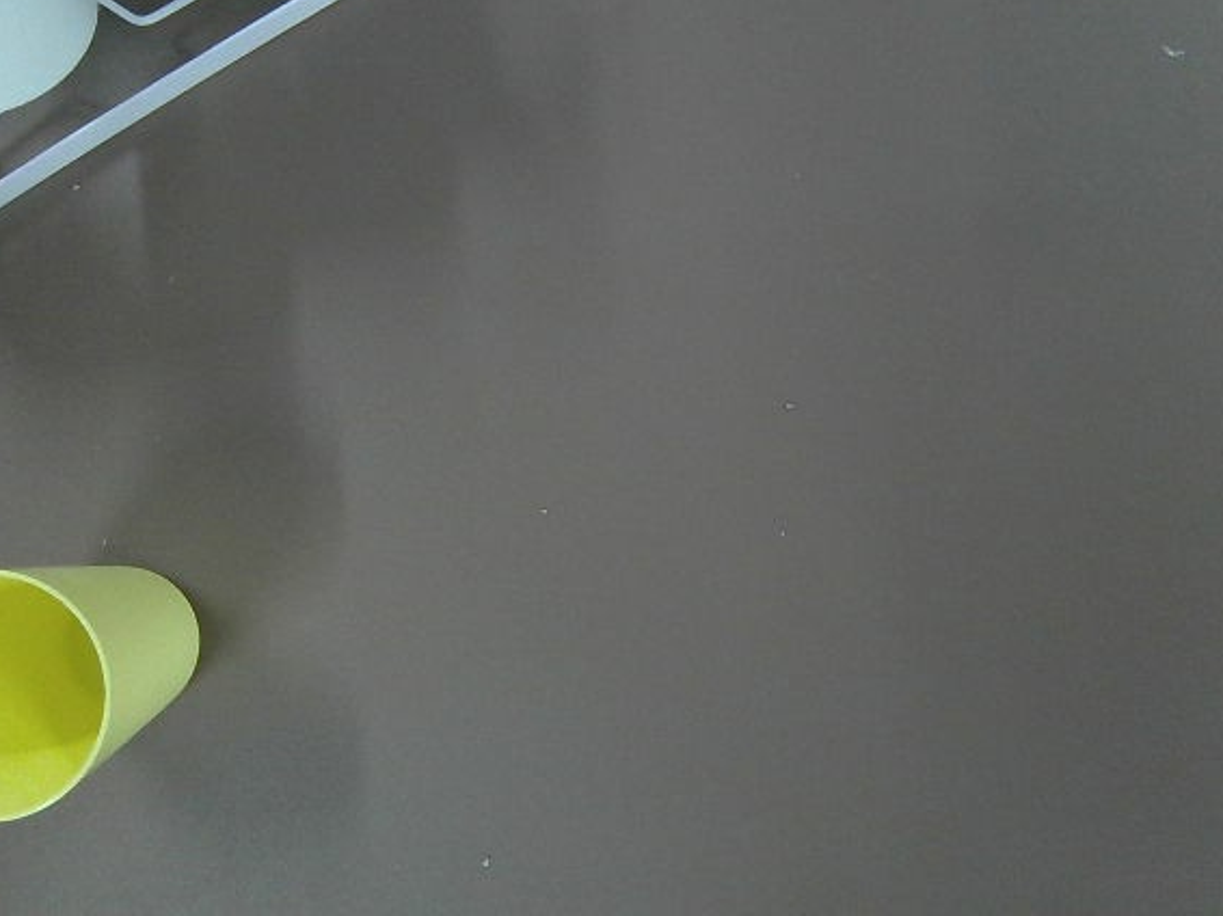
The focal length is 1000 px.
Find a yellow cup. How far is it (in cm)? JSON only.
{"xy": [76, 655], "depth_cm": 37.3}
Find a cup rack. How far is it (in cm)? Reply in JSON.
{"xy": [163, 46], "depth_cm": 38.4}
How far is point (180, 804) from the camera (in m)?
0.38
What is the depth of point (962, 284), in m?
0.38
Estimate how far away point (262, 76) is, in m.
0.39
